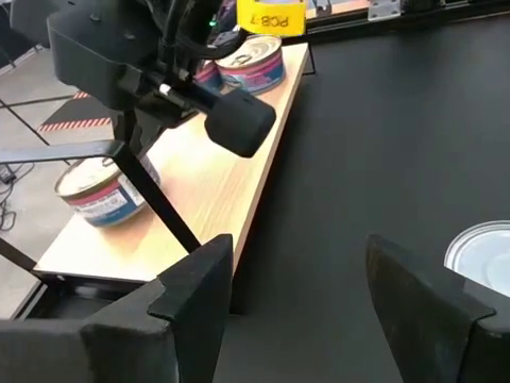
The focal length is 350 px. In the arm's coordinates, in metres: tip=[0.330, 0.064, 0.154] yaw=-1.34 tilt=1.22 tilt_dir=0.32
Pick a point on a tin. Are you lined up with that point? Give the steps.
Tin: pixel (253, 68)
Spot straight below the gripper: below the picture
Gap right in the picture ~ -0.043 m
Gap up in the picture ~ 0.342 m
Picture right, in the arm's axes = (cos(yaw), sin(yaw)) = (cos(-1.34), sin(-1.34)) = (0.229, -0.973)
Picture up, in the arm's axes = (-sin(yaw), cos(yaw)) = (0.973, 0.229)
Move = gap right * picture right + gap up * picture up = -0.043 * (0.229, -0.973) + 0.342 * (0.973, 0.229) = (0.323, 0.120) m
Goal = tip + move = (0.330, 0.064) + (0.323, 0.120) = (0.653, 0.184) m
Distance to move = sqrt(0.323**2 + 0.120**2) = 0.345 m
Lined up (within 0.02 m)? 0.345 >= 0.02, so no
